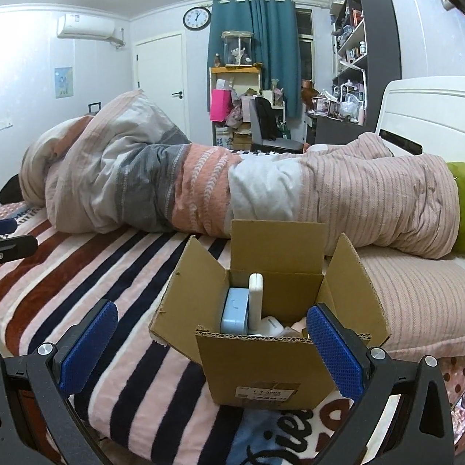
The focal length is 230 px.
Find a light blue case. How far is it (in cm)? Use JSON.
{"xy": [235, 315], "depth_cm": 27.0}
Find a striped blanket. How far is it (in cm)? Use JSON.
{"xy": [146, 398], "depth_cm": 23.9}
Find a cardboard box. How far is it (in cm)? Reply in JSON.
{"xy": [262, 373], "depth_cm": 16.3}
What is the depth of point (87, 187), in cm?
47.5
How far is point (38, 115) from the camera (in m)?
1.658
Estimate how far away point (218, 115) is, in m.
2.473
